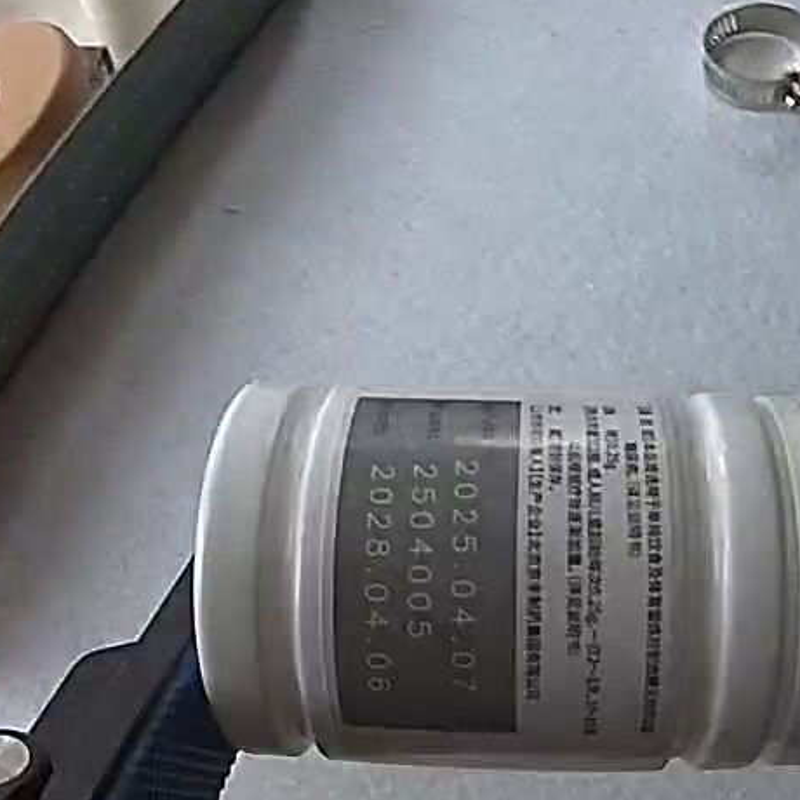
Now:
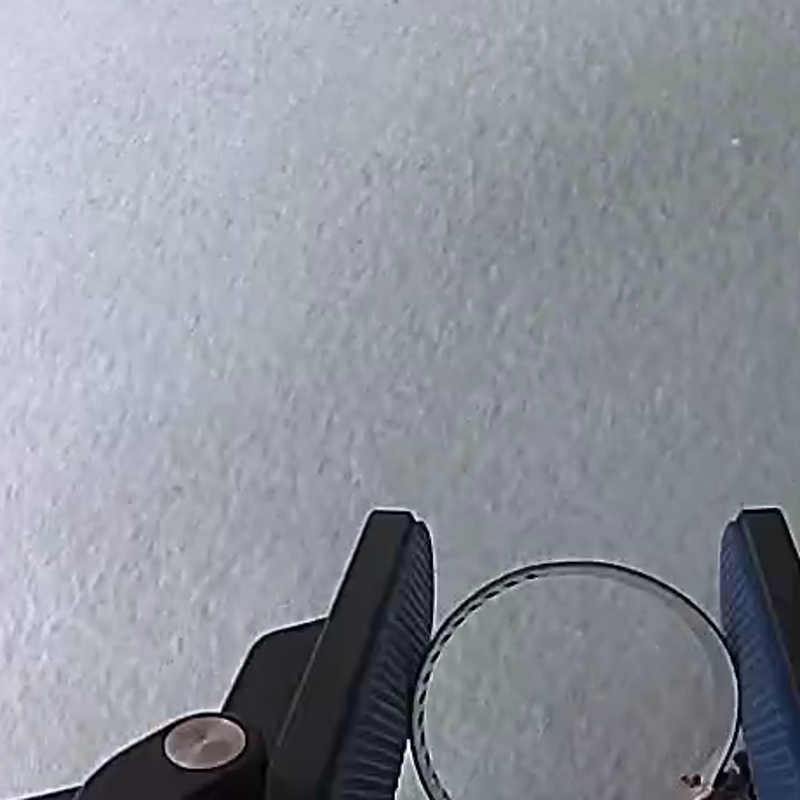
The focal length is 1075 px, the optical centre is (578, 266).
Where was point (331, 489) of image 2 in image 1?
out of view
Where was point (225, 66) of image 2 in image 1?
out of view
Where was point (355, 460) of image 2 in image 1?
out of view
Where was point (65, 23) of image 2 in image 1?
[666, 148]
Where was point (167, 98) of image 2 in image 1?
[796, 304]
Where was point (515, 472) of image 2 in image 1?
out of view
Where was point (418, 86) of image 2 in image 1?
out of view
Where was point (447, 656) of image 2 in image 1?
out of view
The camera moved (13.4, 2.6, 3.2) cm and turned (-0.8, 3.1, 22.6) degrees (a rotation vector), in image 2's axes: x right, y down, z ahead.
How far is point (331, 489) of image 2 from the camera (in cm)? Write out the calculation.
In image 1: out of view, so can't triangulate
Depth by eye ≈ 16.8 cm
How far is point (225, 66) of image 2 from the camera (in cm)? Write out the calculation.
In image 1: out of view, so can't triangulate
Depth by eye ≈ 23.5 cm
